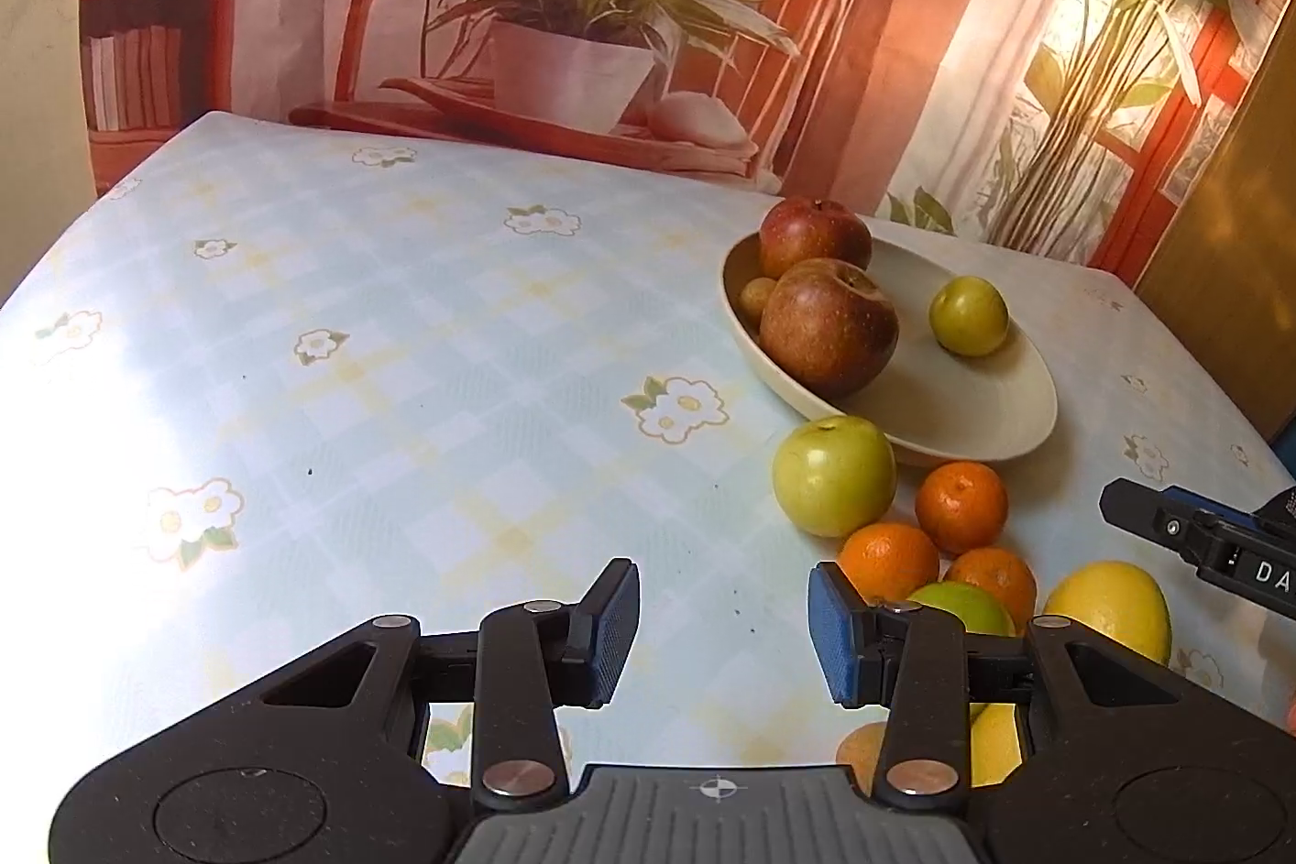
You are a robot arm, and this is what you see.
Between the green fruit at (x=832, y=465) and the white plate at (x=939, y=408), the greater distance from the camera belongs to the white plate.
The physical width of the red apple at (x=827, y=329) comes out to 6.1 centimetres.
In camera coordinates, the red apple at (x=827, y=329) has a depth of 28.5 centimetres.
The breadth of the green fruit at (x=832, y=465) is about 4.6 centimetres.
